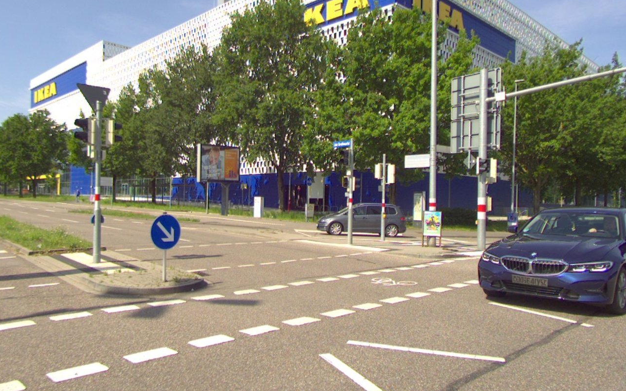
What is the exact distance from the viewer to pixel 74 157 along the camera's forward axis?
205 feet

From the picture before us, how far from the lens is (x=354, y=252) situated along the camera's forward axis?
14405 millimetres

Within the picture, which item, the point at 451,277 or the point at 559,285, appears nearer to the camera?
the point at 559,285

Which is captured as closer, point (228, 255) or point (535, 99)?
point (228, 255)

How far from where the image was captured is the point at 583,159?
44.0m

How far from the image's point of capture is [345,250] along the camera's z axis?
1476 cm

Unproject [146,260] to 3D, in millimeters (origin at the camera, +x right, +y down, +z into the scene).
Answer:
(-3917, 1487, 11103)

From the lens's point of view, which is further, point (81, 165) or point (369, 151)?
point (81, 165)

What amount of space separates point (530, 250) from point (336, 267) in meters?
4.58

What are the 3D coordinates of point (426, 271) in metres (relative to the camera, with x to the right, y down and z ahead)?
(2.43, 1.60, 11.06)

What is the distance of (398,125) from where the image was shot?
30.6 metres

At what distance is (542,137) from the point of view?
3729 cm

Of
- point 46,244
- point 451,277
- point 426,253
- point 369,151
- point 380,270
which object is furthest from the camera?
point 369,151

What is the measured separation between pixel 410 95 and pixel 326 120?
5.88 metres

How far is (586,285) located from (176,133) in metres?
45.0

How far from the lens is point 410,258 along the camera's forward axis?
13.6 meters

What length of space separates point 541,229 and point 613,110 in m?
33.6

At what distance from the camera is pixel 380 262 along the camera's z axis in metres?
12.3

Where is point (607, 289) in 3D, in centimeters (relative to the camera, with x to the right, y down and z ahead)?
(375, 117, 682)

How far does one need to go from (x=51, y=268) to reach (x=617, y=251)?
984 centimetres

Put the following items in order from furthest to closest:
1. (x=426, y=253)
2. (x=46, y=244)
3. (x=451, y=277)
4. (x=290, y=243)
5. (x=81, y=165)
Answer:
(x=81, y=165), (x=290, y=243), (x=426, y=253), (x=46, y=244), (x=451, y=277)

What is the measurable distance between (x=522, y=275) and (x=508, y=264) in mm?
227

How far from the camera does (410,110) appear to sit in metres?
31.6
